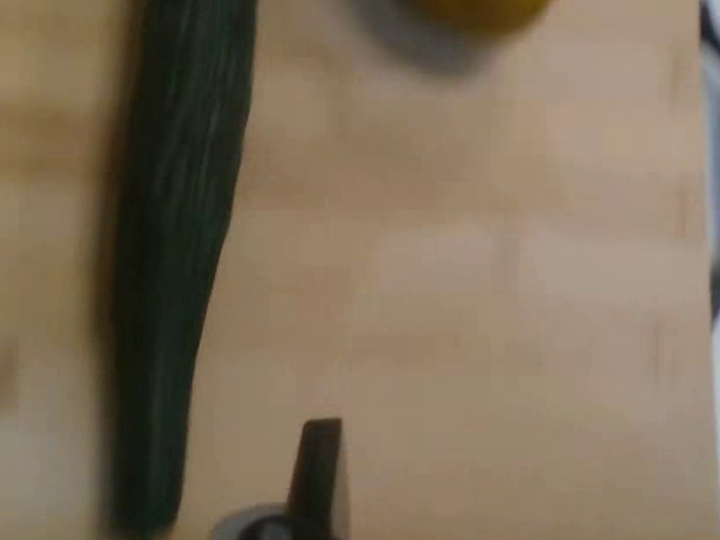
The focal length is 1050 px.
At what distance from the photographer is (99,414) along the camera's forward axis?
1.032 feet

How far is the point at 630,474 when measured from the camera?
13.34 inches

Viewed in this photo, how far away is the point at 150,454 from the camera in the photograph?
303 mm

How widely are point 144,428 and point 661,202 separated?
193mm

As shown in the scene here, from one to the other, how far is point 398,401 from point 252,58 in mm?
120

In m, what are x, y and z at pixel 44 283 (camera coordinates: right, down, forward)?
(-0.096, 0.004, 0.322)

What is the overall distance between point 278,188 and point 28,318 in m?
0.087

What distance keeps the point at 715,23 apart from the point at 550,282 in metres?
0.129

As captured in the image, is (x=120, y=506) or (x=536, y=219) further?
(x=536, y=219)

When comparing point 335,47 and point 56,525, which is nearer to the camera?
point 56,525

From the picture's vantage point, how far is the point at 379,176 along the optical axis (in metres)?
0.352

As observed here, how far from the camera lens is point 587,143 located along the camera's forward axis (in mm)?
369

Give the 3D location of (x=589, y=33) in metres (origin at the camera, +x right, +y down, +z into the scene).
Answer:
(0.083, -0.086, 0.380)

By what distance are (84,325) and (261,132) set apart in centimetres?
8.5

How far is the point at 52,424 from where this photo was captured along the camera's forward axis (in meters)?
0.312

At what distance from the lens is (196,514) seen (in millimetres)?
313

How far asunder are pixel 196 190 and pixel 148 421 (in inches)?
2.77

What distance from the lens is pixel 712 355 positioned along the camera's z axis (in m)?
0.355

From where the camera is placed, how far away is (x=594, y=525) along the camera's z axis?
1.089ft

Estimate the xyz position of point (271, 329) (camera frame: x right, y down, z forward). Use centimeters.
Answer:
(-2.8, 1.9, 33.1)
